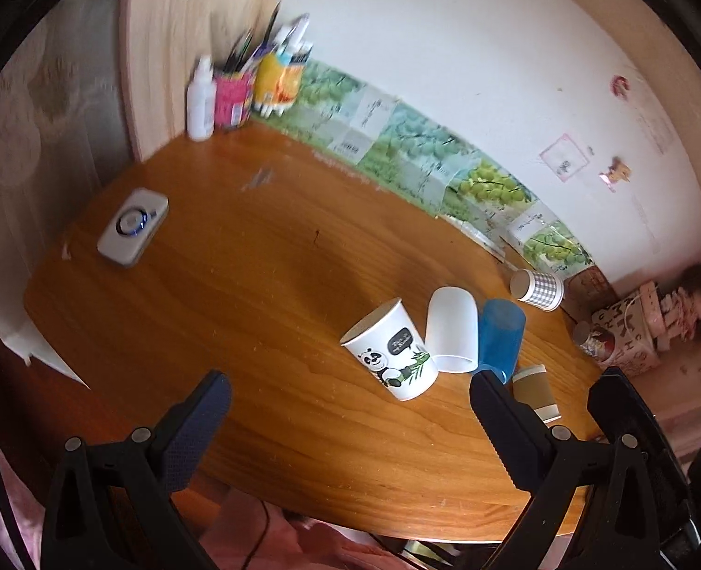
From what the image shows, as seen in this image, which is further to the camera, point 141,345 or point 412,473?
point 412,473

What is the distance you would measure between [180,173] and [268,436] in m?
0.336

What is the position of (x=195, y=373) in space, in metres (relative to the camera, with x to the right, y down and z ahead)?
(-0.144, 0.082, 0.228)

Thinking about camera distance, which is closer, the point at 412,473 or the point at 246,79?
the point at 412,473

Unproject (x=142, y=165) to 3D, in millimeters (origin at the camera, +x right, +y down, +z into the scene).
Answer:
(-288, -168, 294)

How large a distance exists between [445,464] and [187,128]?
570 mm

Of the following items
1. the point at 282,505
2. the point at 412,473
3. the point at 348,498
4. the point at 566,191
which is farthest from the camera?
the point at 566,191

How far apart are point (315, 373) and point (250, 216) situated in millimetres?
196

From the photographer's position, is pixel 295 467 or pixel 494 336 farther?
pixel 494 336

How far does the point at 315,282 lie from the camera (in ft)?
1.028

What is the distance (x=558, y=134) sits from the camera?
0.318 metres

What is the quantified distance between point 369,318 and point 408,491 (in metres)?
0.197

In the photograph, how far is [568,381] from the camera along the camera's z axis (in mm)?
410

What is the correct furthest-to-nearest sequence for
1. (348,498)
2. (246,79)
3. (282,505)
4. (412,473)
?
(246,79), (412,473), (348,498), (282,505)

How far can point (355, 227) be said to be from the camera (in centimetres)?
36.8

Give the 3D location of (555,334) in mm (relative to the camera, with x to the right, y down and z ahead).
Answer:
(402, 95, 446)

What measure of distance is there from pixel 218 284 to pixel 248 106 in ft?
0.967

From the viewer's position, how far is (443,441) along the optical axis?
28.2cm

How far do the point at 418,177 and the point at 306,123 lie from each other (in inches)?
8.58

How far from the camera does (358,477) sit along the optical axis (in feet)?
0.774

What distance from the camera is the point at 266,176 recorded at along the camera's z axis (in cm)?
35.5

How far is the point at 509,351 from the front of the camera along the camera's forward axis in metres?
0.304

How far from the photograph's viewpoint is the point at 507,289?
1.426ft
